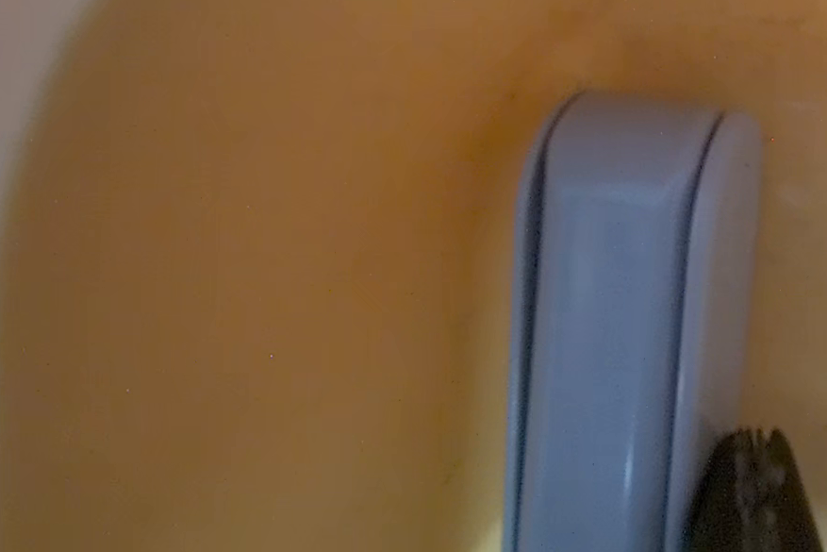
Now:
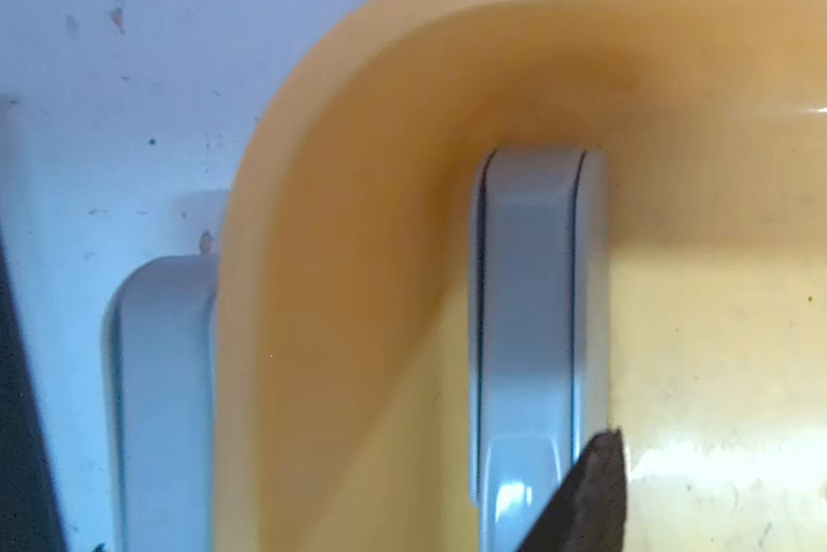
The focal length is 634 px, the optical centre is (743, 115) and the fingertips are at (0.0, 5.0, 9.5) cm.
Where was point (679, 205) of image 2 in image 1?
out of view
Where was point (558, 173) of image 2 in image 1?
[673, 144]
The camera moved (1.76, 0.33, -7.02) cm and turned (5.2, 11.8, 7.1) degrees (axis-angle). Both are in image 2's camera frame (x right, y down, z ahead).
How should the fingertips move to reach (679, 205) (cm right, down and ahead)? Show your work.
Match in image 1: out of view, so can't triangulate
Depth ≈ 17.3 cm
Right of the camera ≈ -1.8 cm
Down from the camera ≈ 2.3 cm
Offset = (right, down, depth) - fingertips = (-1.8, 2.3, 17.3) - (0.0, 5.0, 9.5) = (-1.8, -2.7, 7.8) cm
If I closed now, would that point be between the fingertips? no
